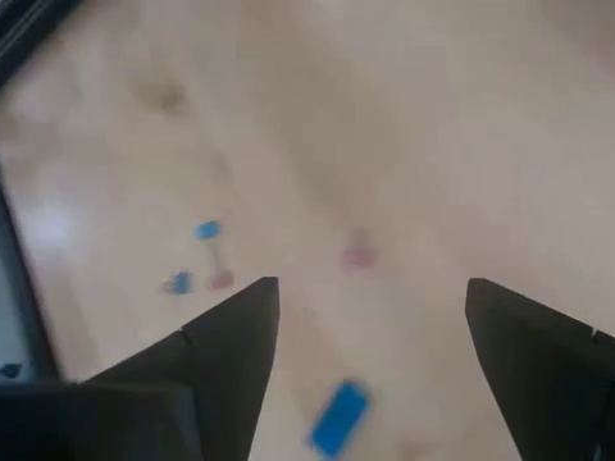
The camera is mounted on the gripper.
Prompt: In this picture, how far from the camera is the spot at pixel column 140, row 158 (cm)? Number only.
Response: 38.9

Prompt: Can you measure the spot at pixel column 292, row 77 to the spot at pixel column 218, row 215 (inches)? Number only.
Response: 4.9

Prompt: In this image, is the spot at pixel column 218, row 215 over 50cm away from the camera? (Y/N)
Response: N

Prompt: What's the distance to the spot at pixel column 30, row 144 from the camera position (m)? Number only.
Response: 0.469

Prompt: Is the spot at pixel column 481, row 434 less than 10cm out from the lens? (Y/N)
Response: N

